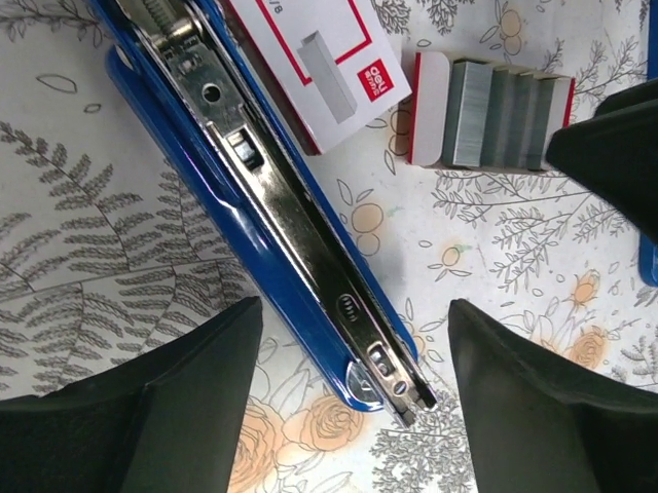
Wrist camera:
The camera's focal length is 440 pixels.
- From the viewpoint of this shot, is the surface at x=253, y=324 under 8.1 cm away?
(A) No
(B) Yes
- A
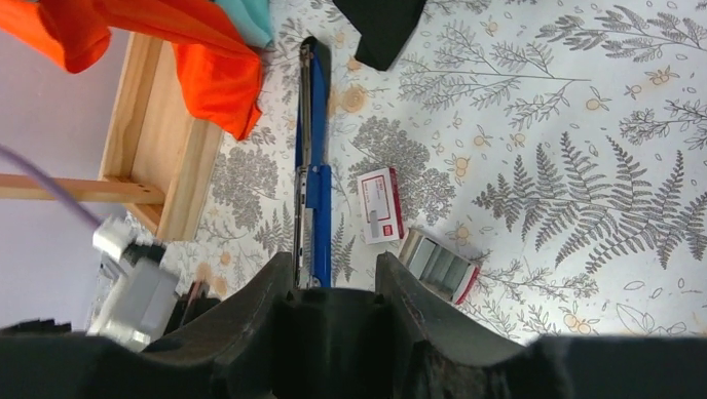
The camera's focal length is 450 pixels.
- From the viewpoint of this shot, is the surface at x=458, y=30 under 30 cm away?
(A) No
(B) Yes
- A
